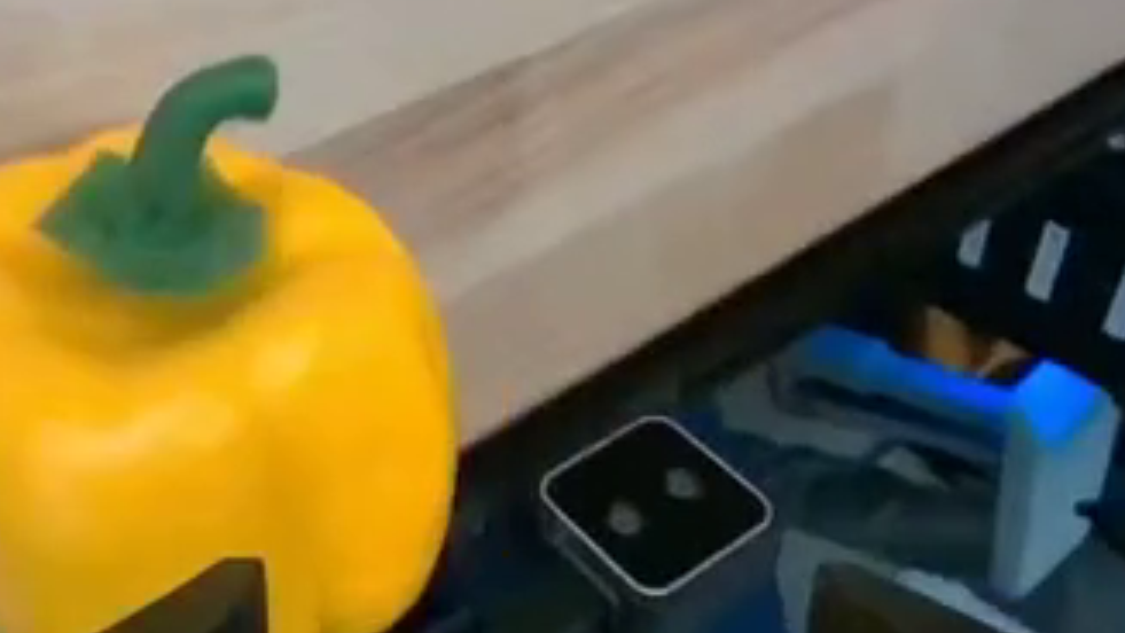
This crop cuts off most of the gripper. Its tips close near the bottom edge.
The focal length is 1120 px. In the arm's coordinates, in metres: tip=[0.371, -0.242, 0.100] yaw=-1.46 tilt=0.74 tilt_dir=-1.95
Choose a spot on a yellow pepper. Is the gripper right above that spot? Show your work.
Yellow pepper: pixel (153, 400)
Spot straight below the gripper: (272, 404)
Offset right in the image ≈ -0.013 m
Offset up in the image ≈ 0.003 m
Image right, in the arm's axes = (cos(yaw), sin(yaw)) = (cos(-1.46), sin(-1.46)) = (0.111, -0.994)
Image up, in the arm's axes = (-sin(yaw), cos(yaw)) = (0.994, 0.111)
Move = offset right × image right + offset up × image up = -0.013 × (0.111, -0.994) + 0.003 × (0.994, 0.111) = (0.002, 0.013) m
Target = tip + move = (0.371, -0.242) + (0.002, 0.013) = (0.373, -0.229) m
Length of the move = √(0.002² + 0.013²) = 0.013 m
Lined up (within 0.02 m)? 0.013 < 0.02, so yes
